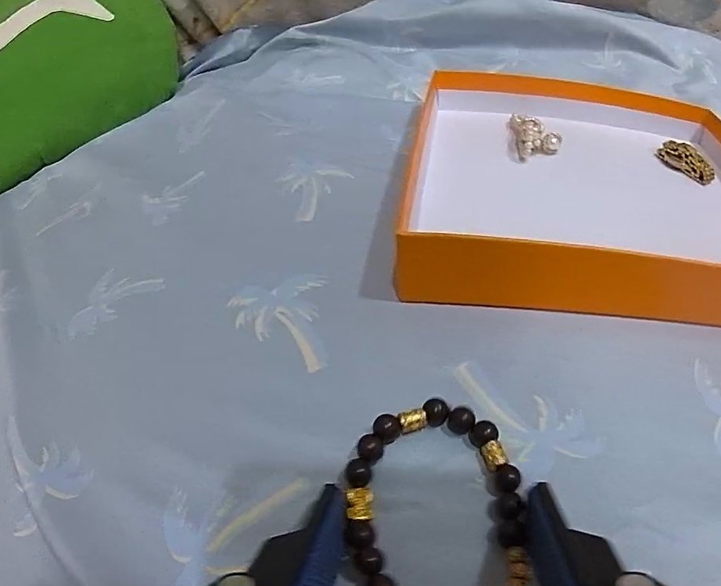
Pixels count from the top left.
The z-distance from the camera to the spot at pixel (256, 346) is 6.8 in.
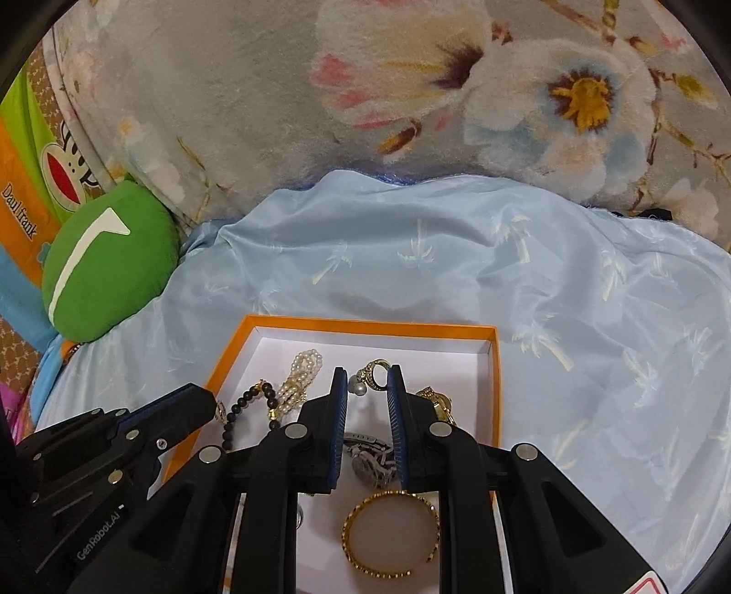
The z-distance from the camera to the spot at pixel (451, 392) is 7.2 in.
